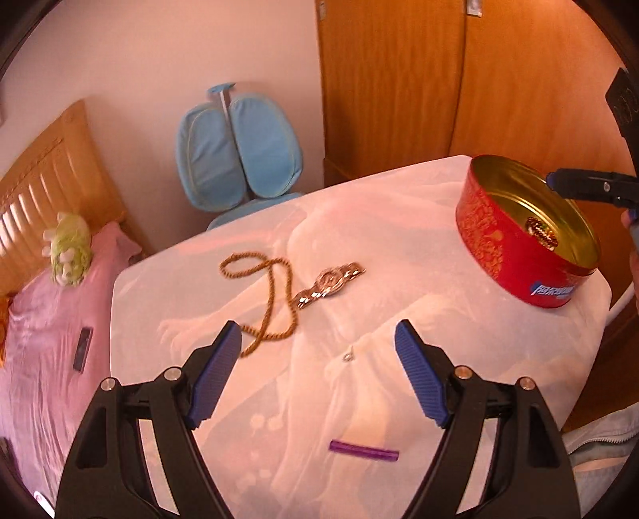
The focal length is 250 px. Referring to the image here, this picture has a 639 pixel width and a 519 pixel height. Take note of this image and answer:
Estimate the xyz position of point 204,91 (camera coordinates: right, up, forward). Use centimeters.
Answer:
(-47.3, 71.7, 76.7)

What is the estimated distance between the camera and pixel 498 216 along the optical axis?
224 mm

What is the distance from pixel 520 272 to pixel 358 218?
234 mm

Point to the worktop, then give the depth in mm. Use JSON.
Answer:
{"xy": [399, 223], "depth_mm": 335}

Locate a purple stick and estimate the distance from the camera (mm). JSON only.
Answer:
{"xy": [364, 454], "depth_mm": 155}

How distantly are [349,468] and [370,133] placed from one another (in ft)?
3.282

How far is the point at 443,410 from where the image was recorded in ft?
0.199

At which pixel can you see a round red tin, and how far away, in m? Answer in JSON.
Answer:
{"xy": [515, 255], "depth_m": 0.216}

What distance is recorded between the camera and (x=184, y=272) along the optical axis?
0.301m

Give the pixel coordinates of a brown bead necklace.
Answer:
(276,299)

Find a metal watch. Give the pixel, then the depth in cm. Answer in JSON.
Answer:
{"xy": [329, 285], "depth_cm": 26.4}

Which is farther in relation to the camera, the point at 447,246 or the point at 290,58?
the point at 290,58

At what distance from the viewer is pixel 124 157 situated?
2.488ft

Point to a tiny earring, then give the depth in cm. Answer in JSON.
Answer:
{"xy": [348, 357], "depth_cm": 22.0}

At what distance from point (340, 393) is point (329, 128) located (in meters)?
1.229

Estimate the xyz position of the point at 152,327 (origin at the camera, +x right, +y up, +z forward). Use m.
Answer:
(-0.205, -0.082, 0.247)

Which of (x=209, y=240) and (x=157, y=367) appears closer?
(x=157, y=367)

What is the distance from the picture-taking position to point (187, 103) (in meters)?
0.765

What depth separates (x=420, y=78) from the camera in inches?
20.19

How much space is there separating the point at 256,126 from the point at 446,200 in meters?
0.660

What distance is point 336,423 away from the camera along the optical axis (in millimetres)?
179

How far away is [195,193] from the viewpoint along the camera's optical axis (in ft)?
2.405

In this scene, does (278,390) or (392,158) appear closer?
(278,390)
